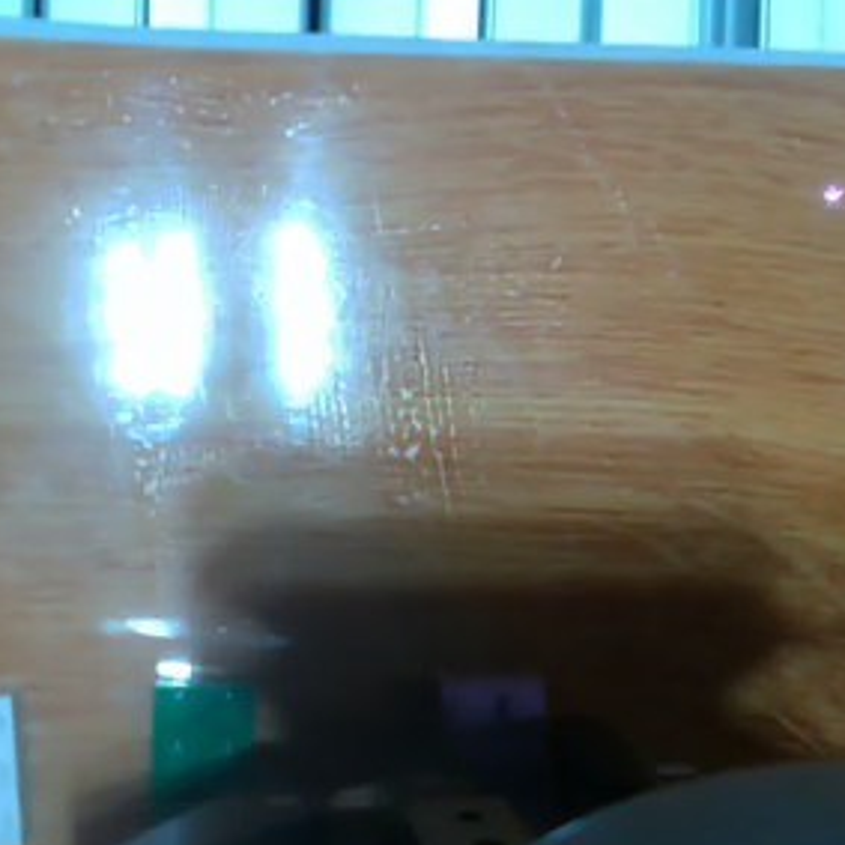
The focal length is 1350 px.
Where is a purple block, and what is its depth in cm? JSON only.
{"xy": [494, 703], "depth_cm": 21.7}
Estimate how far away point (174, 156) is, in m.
0.222
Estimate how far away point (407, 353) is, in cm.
22.3
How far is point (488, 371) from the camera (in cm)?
22.3
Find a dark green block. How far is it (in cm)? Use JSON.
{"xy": [201, 730], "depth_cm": 21.5}
